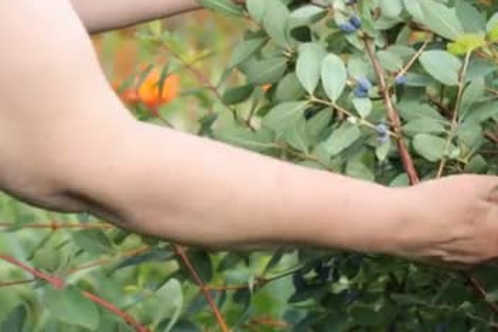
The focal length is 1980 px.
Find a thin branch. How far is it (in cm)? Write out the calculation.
Position in the image: (392, 115)
Edge pixels: (367, 38), (415, 184)
Apparent size = sqrt((415 - 367)^2 + (184 - 38)^2) = 154 px
Real size: about 13.4 cm
Depth = focal length * real size / apparent size = 1980 * 13.4 / 154 = 172.3 cm
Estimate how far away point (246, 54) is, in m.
1.834
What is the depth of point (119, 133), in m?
1.547
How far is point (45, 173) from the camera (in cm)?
154.3
